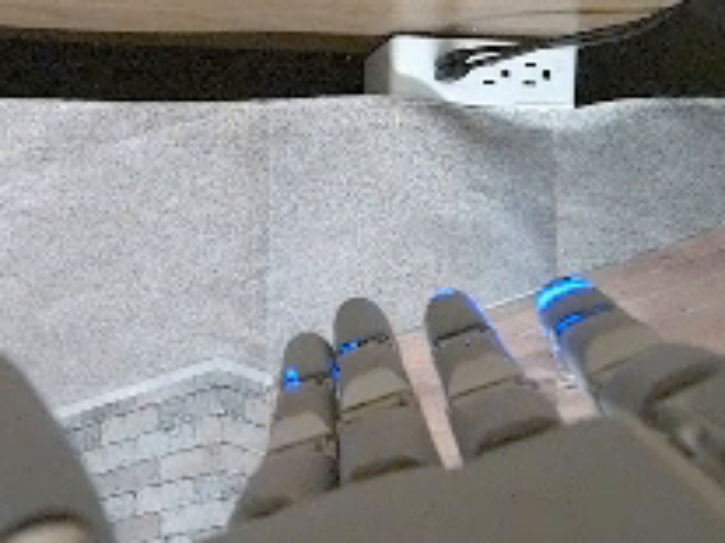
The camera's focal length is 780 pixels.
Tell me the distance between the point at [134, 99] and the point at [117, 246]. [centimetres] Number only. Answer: 11.8
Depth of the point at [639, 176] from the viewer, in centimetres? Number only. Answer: 65.6
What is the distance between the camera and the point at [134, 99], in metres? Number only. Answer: 0.586
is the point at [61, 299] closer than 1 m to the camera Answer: Yes
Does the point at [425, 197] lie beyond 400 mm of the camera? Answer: Yes
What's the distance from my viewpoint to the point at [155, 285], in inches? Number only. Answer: 21.5
